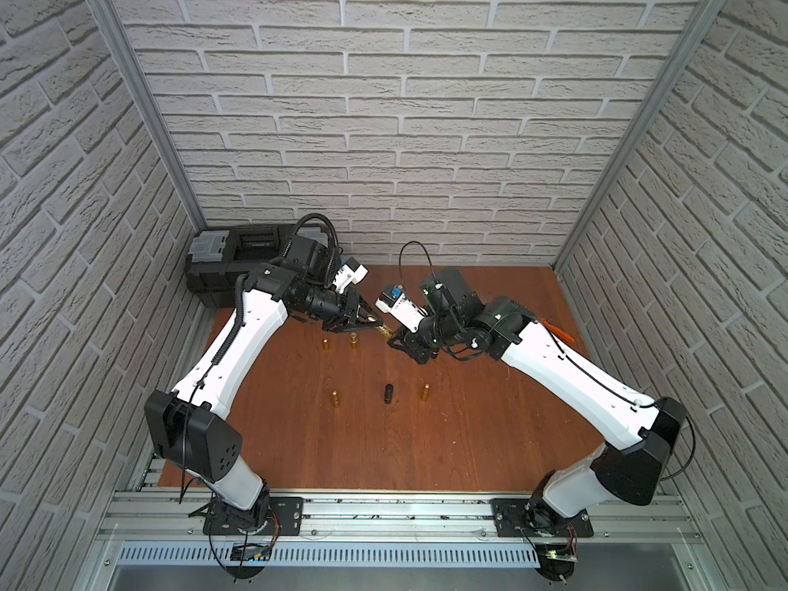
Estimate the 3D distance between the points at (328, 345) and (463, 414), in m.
0.404
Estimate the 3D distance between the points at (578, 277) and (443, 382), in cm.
60.1
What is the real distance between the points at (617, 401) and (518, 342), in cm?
13.1
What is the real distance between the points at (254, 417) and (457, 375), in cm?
54.0
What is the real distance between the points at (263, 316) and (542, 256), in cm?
107.3
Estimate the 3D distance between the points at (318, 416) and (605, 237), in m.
0.948
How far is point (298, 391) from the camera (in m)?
0.939
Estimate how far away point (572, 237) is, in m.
1.151
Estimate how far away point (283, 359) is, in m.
0.996
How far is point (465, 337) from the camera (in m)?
0.521
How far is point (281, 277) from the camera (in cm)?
54.2
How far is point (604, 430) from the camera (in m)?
0.450
